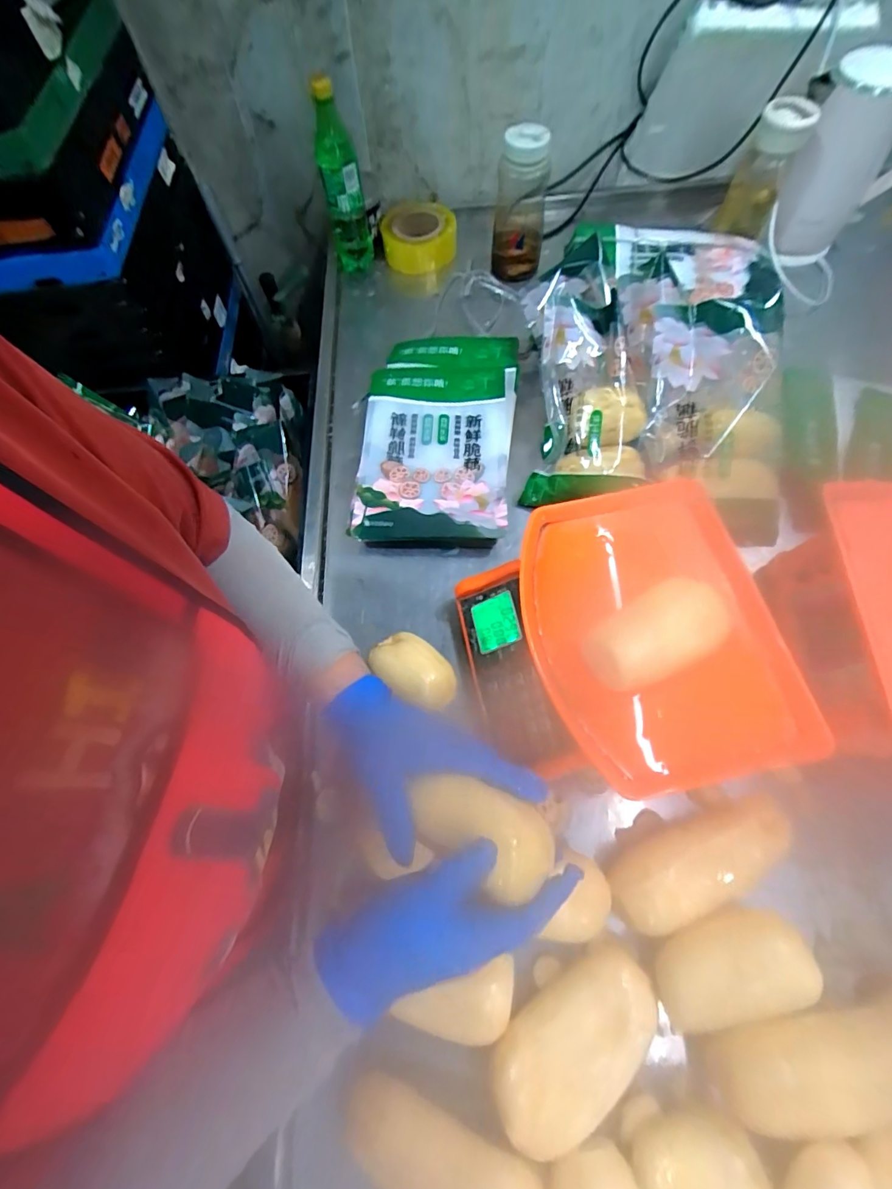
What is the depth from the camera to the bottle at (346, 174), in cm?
75.2
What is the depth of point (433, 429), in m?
0.663
